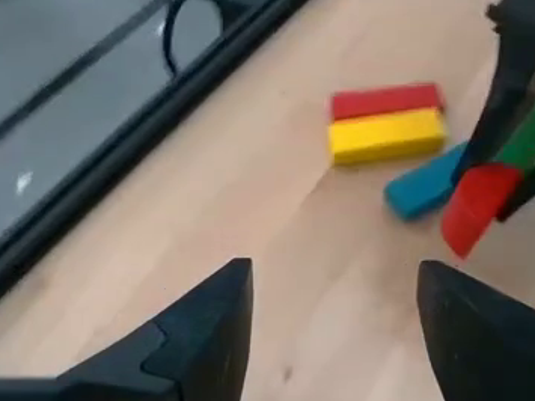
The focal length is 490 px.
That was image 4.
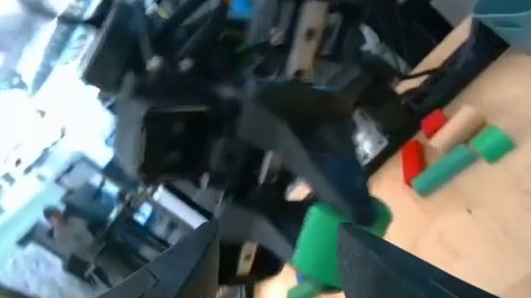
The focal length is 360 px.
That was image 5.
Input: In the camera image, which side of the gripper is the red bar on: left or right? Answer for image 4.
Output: right
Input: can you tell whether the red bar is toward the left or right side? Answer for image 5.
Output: right
